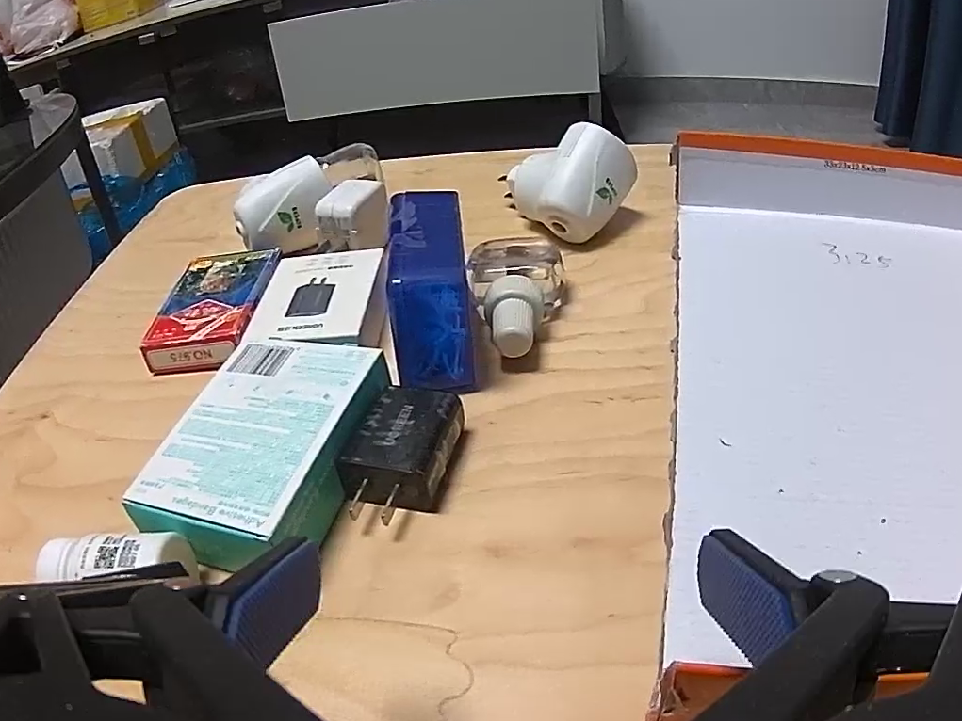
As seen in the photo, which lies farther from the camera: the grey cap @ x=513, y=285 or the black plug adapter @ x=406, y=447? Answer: The grey cap
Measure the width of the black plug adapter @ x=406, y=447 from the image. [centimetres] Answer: 3.6 centimetres
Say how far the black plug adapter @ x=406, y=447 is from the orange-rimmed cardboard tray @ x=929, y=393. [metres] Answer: 0.213 metres
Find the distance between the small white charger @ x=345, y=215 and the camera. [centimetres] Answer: 34.9 centimetres
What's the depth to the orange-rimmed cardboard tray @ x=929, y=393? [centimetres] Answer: 25.7 centimetres
